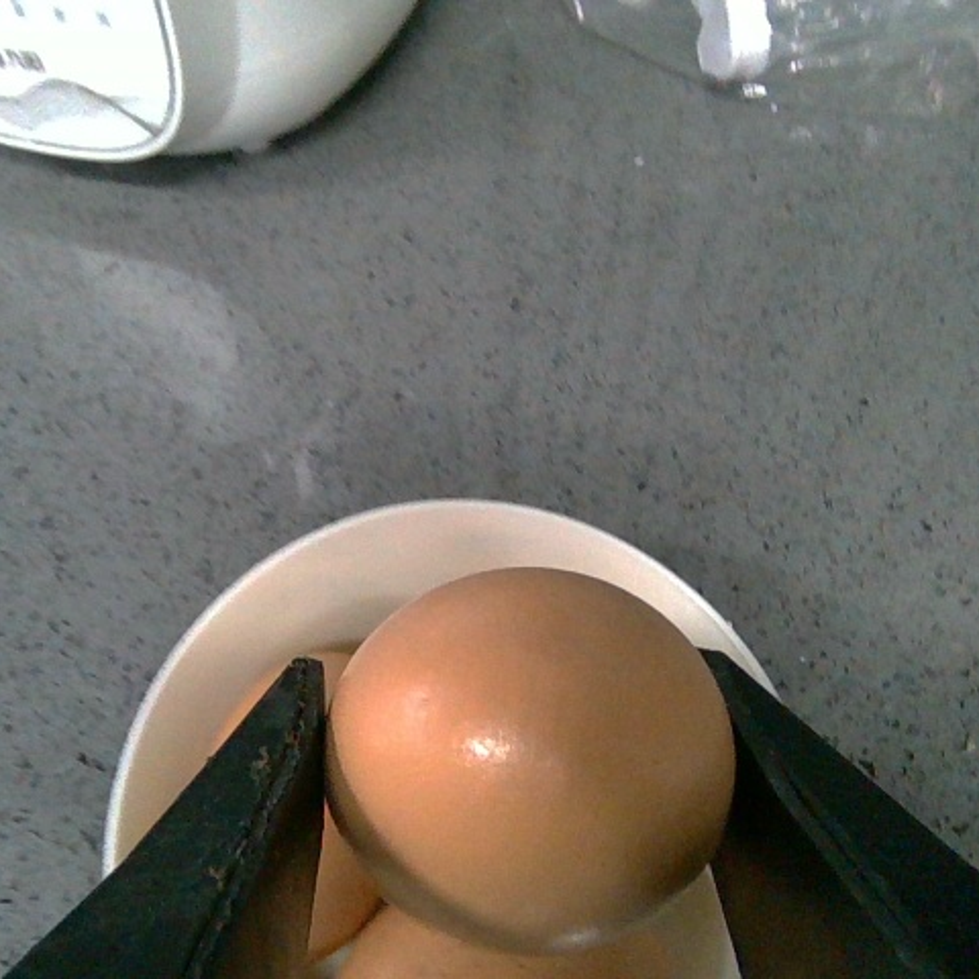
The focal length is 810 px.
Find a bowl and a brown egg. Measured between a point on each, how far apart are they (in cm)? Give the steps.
Bowl: at (315, 596), depth ≈ 16.4 cm
Brown egg: at (533, 749), depth ≈ 7.6 cm
Offset across the image ≈ 3.2 cm
Depth offset = 16.4 − 7.6 = 8.8 cm
Distance = √(offset across the image² + depth offset²) = √(3.2² + 8.8²) = 9.4 cm
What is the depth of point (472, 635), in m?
0.083
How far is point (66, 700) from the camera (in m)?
0.198
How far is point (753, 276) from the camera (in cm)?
26.6
